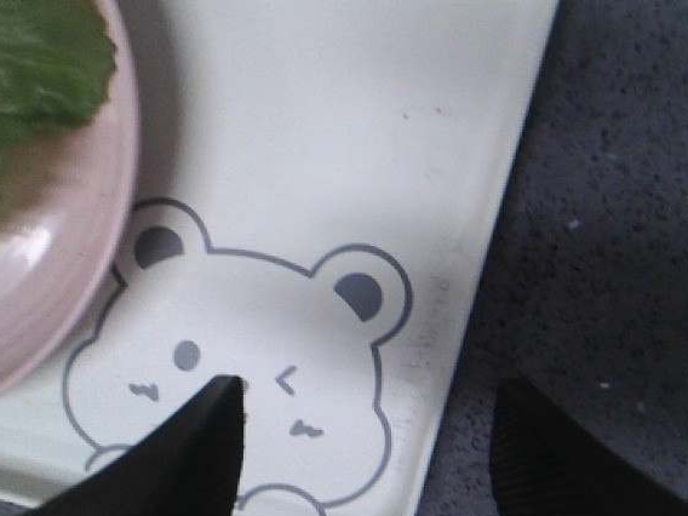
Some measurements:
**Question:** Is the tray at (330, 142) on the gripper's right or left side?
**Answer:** left

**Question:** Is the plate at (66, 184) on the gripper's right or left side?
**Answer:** left

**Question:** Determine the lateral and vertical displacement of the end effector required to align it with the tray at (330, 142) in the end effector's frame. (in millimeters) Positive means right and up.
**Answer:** (-12, 41)

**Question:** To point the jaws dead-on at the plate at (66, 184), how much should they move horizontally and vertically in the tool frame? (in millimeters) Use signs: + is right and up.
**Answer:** (-96, 27)

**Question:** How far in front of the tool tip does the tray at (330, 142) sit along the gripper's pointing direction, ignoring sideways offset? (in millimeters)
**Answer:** 92

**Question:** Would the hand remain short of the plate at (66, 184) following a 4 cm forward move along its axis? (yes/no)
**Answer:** yes

